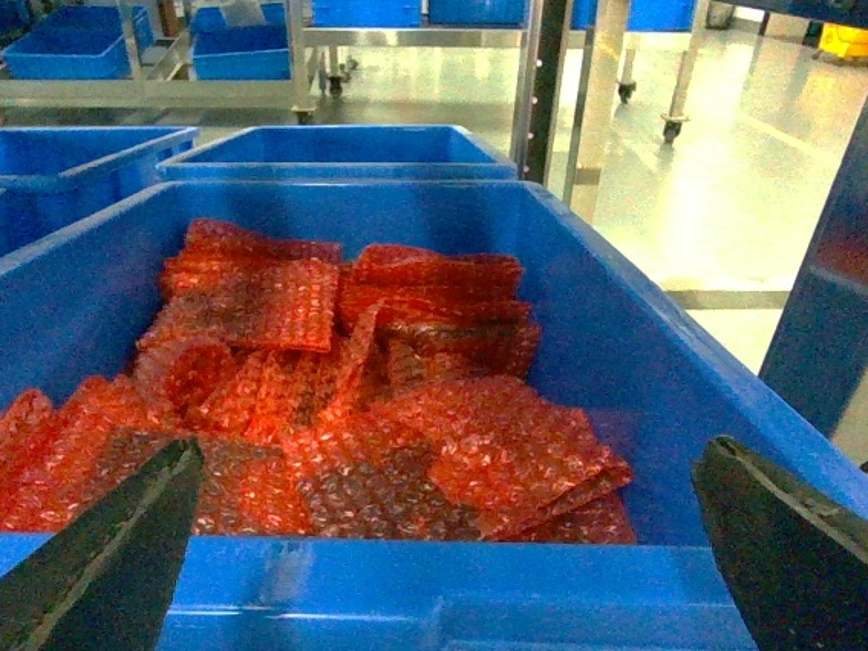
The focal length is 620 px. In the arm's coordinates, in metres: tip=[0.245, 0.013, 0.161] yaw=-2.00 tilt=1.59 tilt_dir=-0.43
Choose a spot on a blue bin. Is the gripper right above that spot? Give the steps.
Blue bin: at (392, 595)
Where the gripper would land: (433, 624)
Offset right in the picture ≈ -0.008 m
Offset up in the picture ≈ 0.006 m
Picture right, in the arm's axes = (cos(yaw), sin(yaw)) = (cos(-2.00), sin(-2.00)) = (-0.416, -0.909)
Picture up, in the arm's axes = (-sin(yaw), cos(yaw)) = (0.909, -0.416)
Move = offset right × picture right + offset up × picture up = -0.008 × (-0.416, -0.909) + 0.006 × (0.909, -0.416) = (0.009, 0.005) m
New position = tip + move = (0.245, 0.013) + (0.009, 0.005) = (0.254, 0.018) m
Distance to move = √(0.009² + 0.005²) = 0.010 m
Lined up (within 0.02 m)? 0.010 < 0.02, so yes
